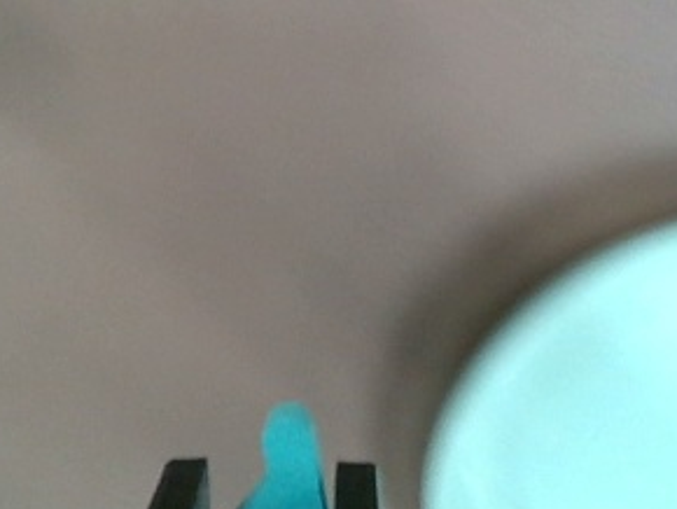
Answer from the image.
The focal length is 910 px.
### If I'm looking through this camera, how far away is the spot at (141, 211)?
10.6 inches

### What's the distance to the spot at (316, 486) from the camera position?
6.0 inches

### Give me the range from the camera to the spot at (141, 75).
9.9 inches

### Give the depth of the spot at (507, 323) relative to the camera.
11.6 inches

### What is the depth value of the spot at (470, 421)?
11.6 inches

### I want to know how far the spot at (477, 482) is from the camera.
12.4 inches

### How far is the spot at (178, 222) from where the picture was taken?
10.7 inches

